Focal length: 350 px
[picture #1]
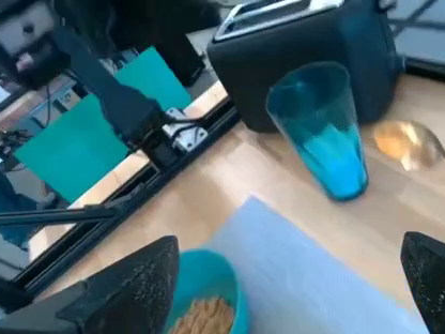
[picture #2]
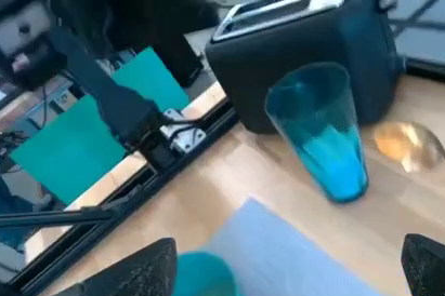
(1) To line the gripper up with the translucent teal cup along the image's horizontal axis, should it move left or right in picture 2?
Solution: right
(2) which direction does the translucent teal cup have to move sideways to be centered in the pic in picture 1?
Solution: left
